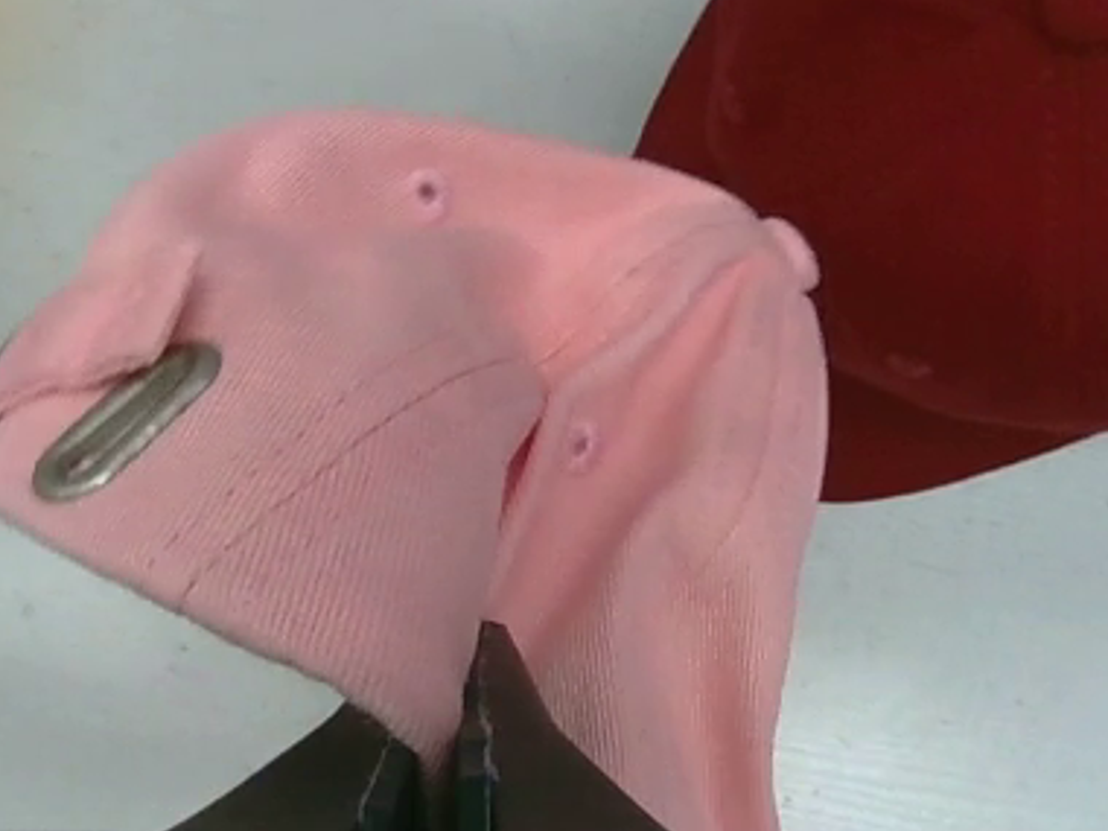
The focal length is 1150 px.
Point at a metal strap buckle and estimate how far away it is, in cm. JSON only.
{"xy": [123, 421], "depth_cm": 11.8}
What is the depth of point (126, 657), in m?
0.46
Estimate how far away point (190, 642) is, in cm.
46.2
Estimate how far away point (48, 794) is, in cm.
47.3
